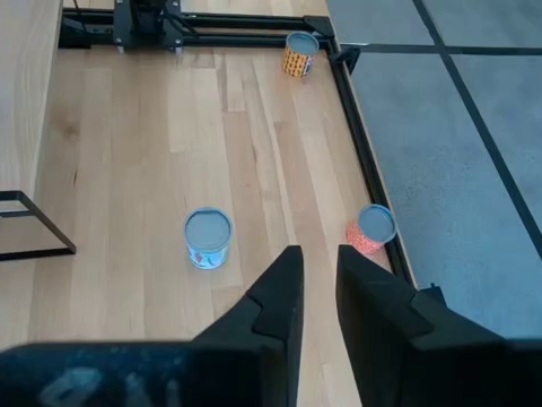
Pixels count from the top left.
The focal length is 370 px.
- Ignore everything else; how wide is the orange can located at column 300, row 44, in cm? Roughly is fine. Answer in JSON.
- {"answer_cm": 6}
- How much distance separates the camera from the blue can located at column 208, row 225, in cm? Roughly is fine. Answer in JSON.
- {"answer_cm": 49}
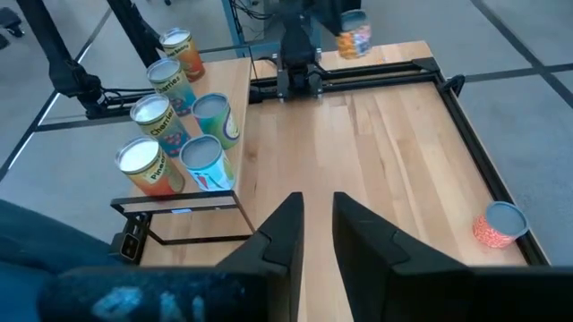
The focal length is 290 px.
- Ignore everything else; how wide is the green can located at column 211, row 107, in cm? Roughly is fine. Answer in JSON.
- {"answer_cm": 6}
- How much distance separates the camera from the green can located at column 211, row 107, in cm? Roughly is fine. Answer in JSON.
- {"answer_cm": 49}
